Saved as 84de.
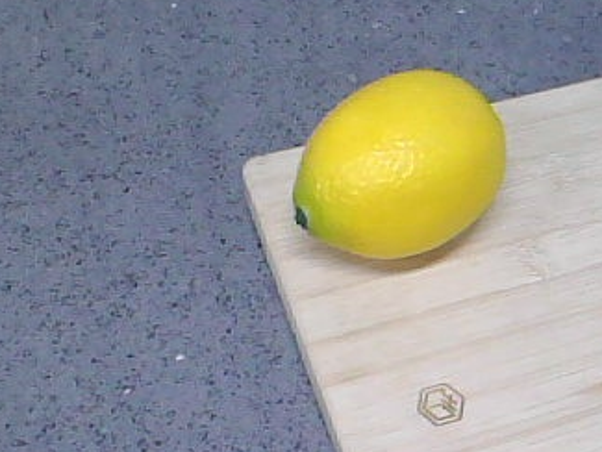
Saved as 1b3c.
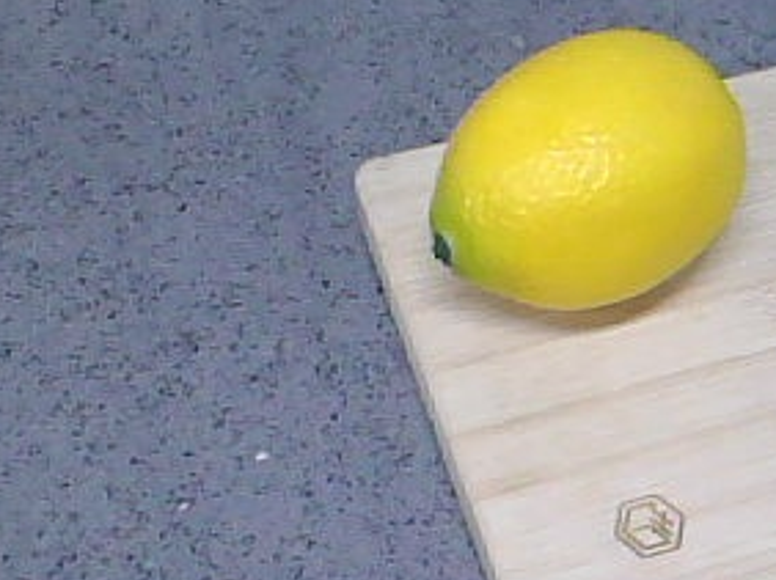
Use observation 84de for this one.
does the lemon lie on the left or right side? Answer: Right.
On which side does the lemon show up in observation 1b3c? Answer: Right.
